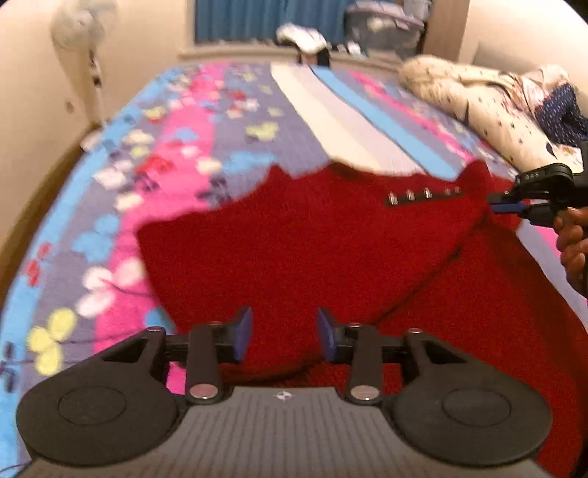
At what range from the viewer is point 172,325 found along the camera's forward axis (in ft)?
0.69

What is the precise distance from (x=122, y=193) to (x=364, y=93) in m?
0.94

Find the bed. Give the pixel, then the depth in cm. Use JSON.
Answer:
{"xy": [110, 206], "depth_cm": 31.0}

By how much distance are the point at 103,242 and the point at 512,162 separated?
111.3 cm

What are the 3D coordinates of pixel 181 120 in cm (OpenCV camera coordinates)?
(-23.9, -28.7, 54.7)

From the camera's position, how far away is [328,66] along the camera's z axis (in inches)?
64.05

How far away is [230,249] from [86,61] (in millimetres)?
1893

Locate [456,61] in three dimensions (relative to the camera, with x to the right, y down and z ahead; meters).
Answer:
(1.494, -1.619, 1.641)

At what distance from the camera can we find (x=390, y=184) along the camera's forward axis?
14.40 inches

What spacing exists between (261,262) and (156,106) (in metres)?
0.64

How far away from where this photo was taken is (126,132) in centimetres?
49.2

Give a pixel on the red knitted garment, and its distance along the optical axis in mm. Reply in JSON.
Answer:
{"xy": [312, 235], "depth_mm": 273}

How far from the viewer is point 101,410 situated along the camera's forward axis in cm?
4.4

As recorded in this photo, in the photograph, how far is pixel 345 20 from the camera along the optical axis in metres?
1.82

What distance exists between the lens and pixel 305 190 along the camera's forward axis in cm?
34.2

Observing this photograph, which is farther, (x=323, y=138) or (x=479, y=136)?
(x=479, y=136)

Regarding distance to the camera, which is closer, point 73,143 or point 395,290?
point 395,290

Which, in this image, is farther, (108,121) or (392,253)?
(108,121)

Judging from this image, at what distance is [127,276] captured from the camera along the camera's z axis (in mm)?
237
